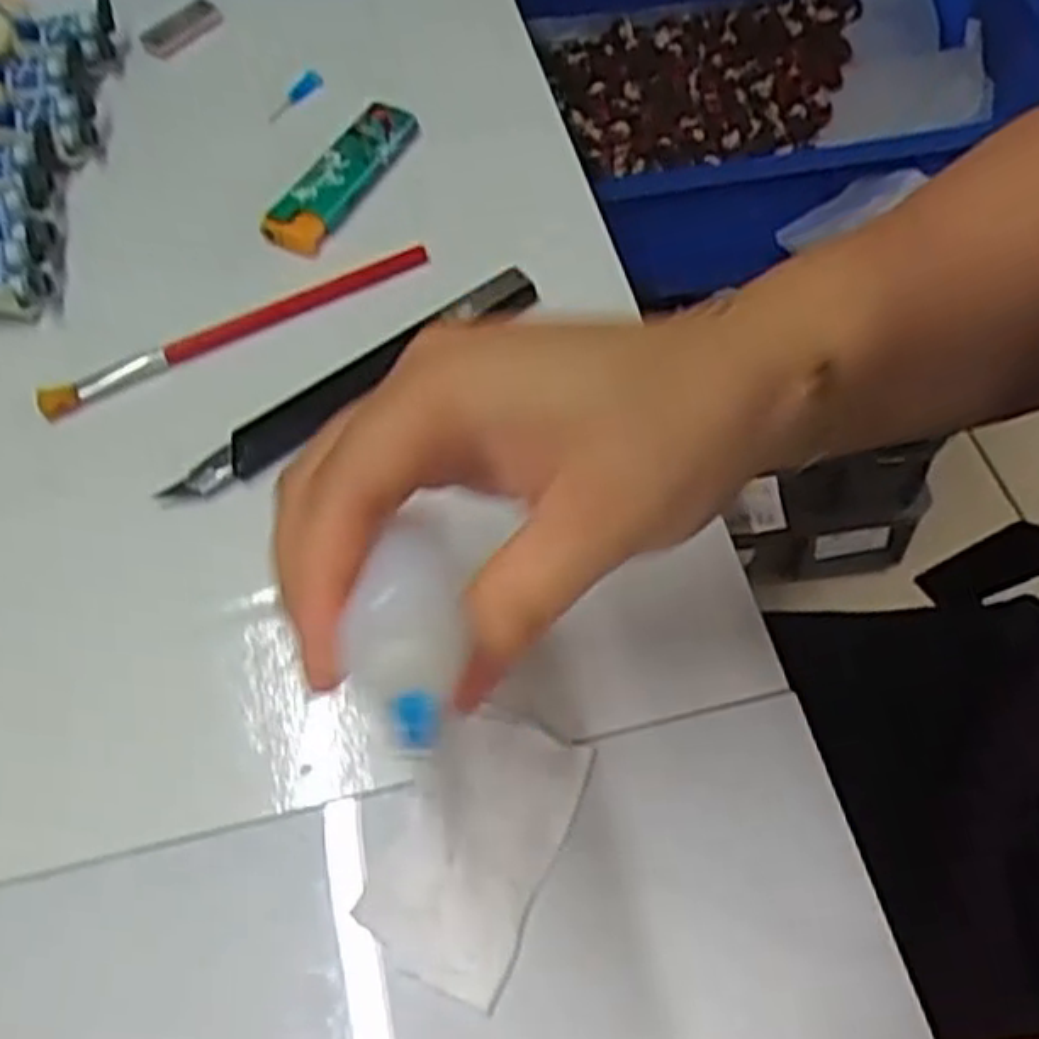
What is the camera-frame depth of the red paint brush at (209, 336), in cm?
39.1
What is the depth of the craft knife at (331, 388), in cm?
37.4
